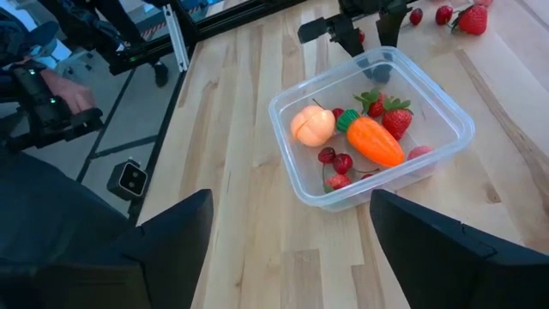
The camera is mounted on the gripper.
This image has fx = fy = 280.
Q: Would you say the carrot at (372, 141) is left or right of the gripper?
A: right
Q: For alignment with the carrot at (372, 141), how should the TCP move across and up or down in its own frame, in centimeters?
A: 9.6 cm to the right, 3.7 cm down
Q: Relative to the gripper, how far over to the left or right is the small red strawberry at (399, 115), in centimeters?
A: 13.2 cm to the right
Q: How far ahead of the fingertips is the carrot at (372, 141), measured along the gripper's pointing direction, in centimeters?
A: 19.1 cm
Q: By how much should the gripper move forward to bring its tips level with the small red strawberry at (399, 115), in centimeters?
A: 21.6 cm
